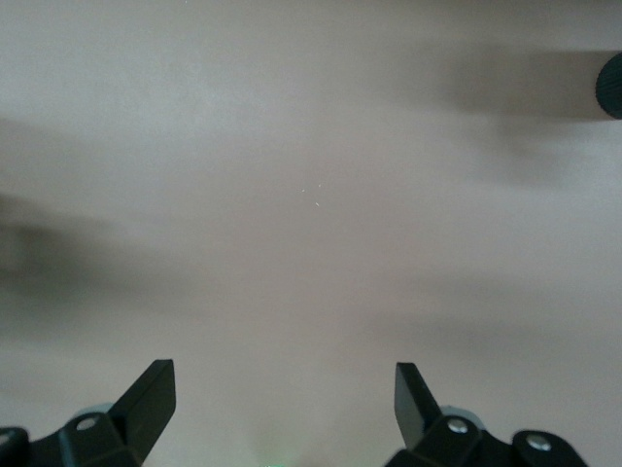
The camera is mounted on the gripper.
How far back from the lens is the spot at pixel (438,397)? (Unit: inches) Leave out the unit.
25.7
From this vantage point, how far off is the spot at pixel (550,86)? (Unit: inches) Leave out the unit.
21.6
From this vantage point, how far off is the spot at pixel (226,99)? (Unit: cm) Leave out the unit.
58.0
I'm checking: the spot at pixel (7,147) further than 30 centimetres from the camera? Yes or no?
Yes
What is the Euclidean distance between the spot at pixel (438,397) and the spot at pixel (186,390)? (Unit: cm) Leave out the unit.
45.1
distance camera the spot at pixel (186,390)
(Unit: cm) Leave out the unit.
68.0
